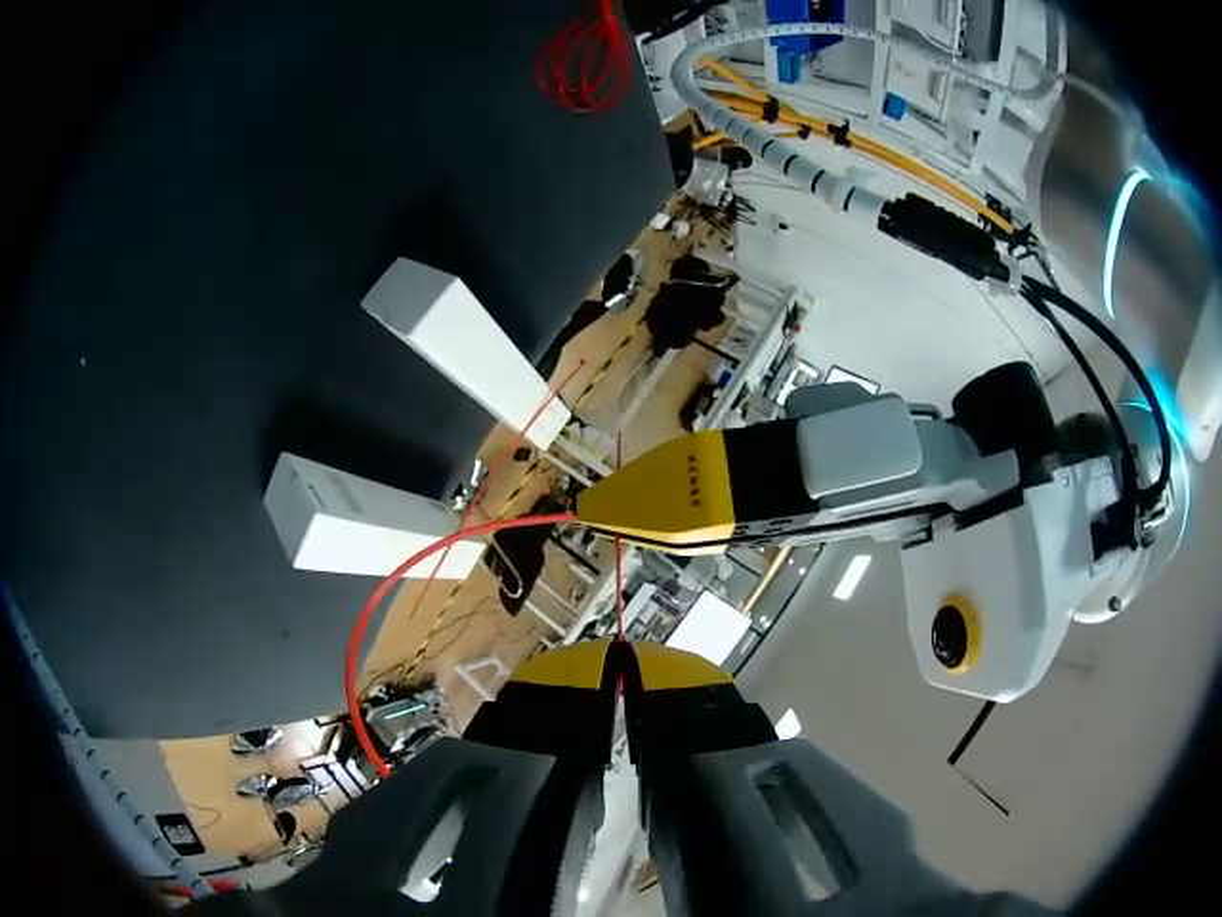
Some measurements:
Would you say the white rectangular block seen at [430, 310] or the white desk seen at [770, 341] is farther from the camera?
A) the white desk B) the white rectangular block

A)

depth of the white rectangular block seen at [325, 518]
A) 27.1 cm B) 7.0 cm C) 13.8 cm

A)

